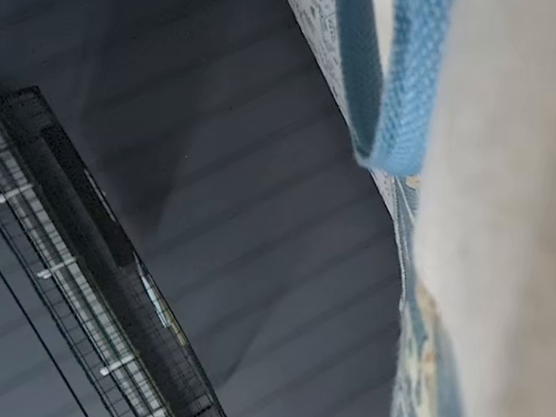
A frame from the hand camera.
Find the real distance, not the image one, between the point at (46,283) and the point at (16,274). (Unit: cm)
Somewhere around 3.3 centimeters.

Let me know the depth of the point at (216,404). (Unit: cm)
Roughly 74.3 centimeters from the viewpoint.

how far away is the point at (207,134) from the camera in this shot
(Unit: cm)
About 78.0 centimeters.

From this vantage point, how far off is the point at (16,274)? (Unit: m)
Looks like 0.771 meters.

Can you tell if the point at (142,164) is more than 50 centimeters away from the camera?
Yes

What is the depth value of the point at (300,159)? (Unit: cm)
77.8 centimeters from the camera.

